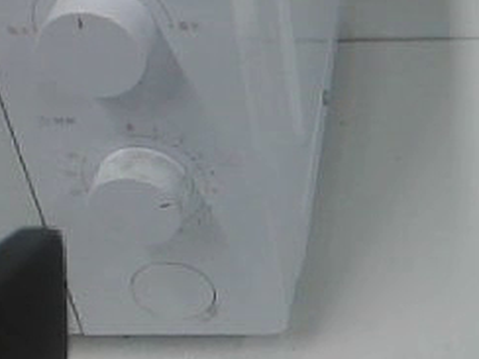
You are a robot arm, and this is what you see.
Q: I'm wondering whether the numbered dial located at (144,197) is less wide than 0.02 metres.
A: no
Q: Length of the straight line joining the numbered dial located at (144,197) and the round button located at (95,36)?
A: 0.071 metres
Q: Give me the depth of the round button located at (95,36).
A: 0.318 metres
